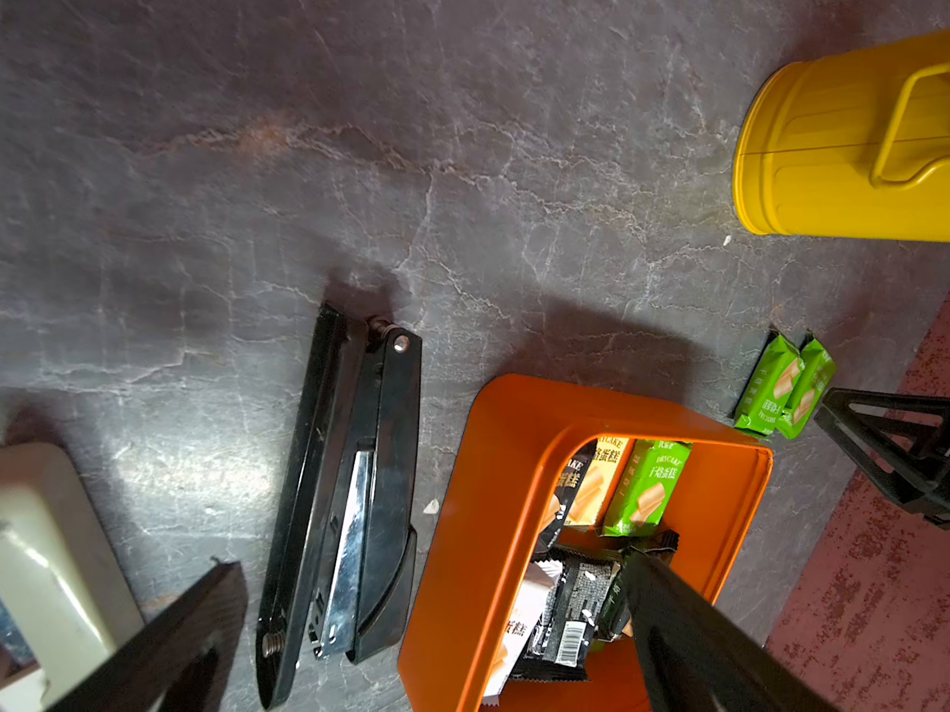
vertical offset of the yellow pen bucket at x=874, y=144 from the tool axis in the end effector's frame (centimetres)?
Moving 8.6 cm up aligns it.
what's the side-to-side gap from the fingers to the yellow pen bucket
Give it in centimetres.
Should be 20.0 cm to the right.
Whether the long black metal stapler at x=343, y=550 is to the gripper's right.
No
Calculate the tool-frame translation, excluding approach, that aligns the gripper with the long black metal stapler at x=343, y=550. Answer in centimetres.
The gripper should go 3.7 cm to the left and 5.1 cm down.
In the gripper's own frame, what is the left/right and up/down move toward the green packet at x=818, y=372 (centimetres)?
To center the green packet at x=818, y=372 on the tool axis, the gripper moves 32.3 cm to the right and 7.7 cm down.
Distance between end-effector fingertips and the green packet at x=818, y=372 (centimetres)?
roughly 40.4 cm
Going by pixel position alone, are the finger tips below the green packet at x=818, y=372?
Yes.
